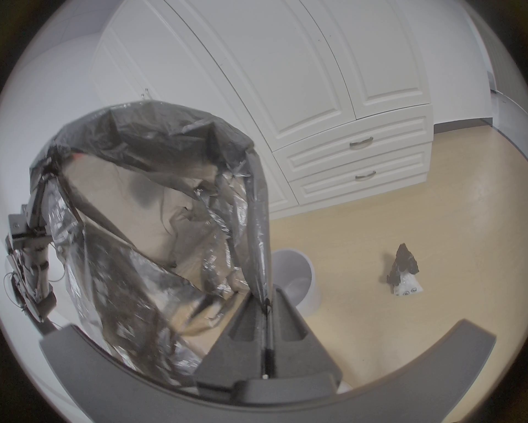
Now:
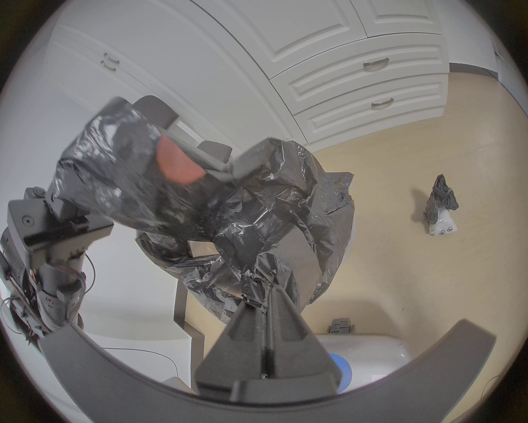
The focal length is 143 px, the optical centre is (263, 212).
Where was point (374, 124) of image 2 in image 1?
[358, 192]
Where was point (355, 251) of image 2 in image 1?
[324, 305]
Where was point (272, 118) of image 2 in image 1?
[271, 182]
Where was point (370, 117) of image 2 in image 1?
[354, 187]
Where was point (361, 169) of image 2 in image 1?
[341, 233]
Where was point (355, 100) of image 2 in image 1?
[341, 173]
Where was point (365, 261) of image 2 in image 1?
[332, 314]
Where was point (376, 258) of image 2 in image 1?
[342, 313]
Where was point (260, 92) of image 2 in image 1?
[264, 161]
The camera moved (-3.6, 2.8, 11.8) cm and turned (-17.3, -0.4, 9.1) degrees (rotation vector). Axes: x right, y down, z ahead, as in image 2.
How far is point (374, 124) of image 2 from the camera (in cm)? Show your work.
Match in image 1: (358, 192)
Lens distortion: too large to triangulate
Estimated depth: about 50.8 cm
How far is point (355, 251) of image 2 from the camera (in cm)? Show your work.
Match in image 1: (324, 305)
Lens distortion: too large to triangulate
Estimated depth: about 44.8 cm
